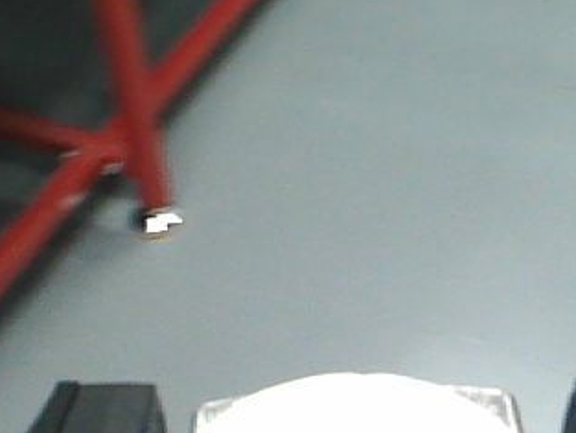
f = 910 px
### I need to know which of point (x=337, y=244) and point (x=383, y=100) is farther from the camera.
Point (x=383, y=100)

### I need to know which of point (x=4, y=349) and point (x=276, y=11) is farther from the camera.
Point (x=276, y=11)

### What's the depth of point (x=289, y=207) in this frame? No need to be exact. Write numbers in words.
One hundred fifty-six centimetres

